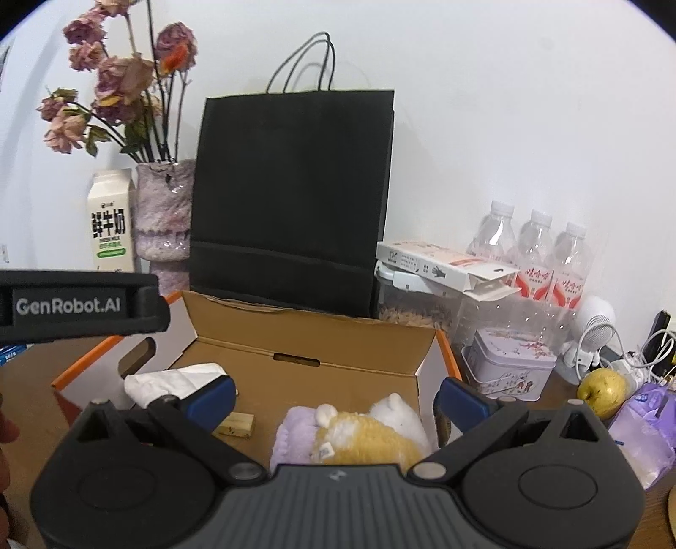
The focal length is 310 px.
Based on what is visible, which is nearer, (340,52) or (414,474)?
(414,474)

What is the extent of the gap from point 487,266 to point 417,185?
0.549ft

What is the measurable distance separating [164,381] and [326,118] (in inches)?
12.87

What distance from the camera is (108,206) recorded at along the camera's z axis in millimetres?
361

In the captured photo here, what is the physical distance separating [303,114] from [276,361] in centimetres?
29.7

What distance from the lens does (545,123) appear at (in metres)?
0.325

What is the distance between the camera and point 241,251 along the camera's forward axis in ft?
1.257

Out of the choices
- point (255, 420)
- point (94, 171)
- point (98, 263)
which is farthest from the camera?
point (94, 171)

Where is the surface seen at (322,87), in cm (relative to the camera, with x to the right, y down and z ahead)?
(-2.4, -32.3, 38.5)

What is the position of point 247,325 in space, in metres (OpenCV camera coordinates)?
(-0.113, 0.025, 0.379)

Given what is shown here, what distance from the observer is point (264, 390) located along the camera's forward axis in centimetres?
32.8

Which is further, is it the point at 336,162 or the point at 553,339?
the point at 553,339

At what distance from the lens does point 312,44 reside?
1.171 ft

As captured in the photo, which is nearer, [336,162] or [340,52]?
[336,162]

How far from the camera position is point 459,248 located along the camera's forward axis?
0.430 m

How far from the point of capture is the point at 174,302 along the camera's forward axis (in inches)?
14.02

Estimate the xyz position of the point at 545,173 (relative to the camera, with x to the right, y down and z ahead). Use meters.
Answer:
(0.300, -0.191, 0.353)

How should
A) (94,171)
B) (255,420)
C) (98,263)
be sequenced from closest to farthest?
(255,420)
(98,263)
(94,171)

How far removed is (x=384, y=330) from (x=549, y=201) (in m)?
0.315

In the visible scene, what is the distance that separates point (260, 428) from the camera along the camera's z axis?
10.91 inches

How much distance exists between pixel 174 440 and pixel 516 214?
46.8 cm

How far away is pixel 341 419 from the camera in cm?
18.3

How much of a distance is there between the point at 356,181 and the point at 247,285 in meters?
0.192
